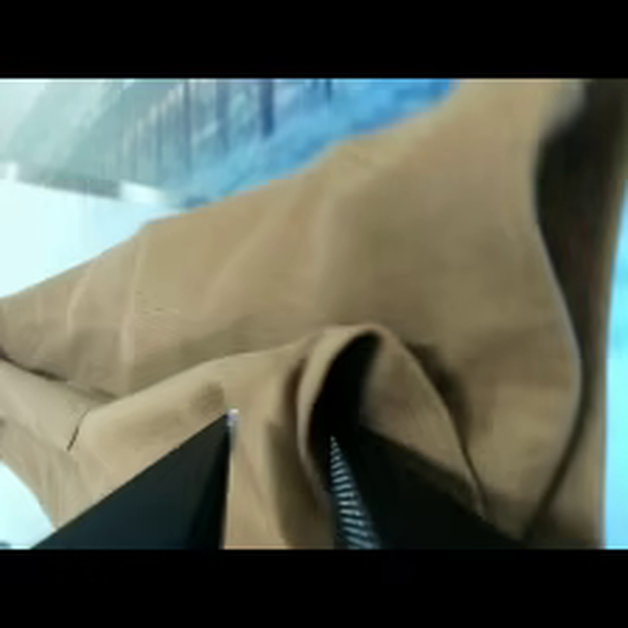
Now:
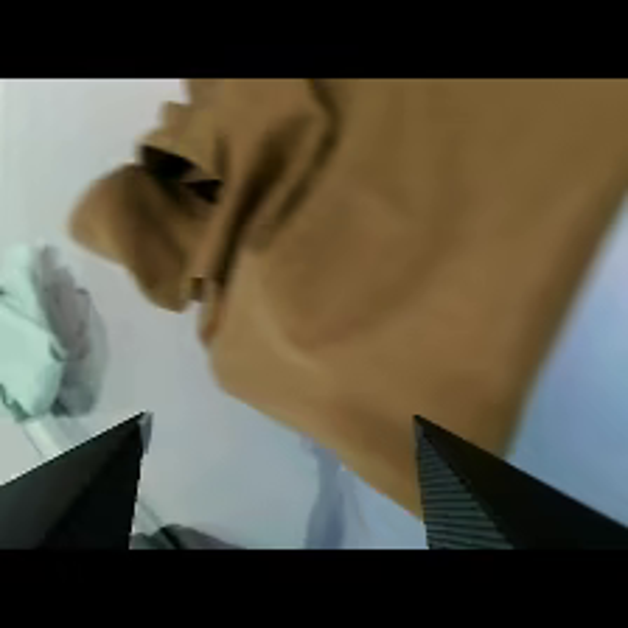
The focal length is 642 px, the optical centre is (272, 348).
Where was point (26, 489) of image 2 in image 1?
on the gripper
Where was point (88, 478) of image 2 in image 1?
on the gripper
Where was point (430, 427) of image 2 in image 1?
on the gripper
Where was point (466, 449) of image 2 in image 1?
on the gripper
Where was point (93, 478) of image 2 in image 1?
on the gripper
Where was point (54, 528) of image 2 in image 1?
on the gripper
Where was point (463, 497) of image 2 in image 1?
on the gripper
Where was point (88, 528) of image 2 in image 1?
on the gripper
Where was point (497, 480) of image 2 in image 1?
on the gripper
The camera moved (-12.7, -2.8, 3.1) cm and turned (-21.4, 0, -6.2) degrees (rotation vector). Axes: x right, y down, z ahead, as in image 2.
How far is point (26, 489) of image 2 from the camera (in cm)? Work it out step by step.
Match in image 1: it moves with the camera, so can't triangulate
Depth ≈ 14.3 cm
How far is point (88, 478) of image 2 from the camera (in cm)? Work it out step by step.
Match in image 1: it moves with the camera, so can't triangulate
Depth ≈ 15.1 cm
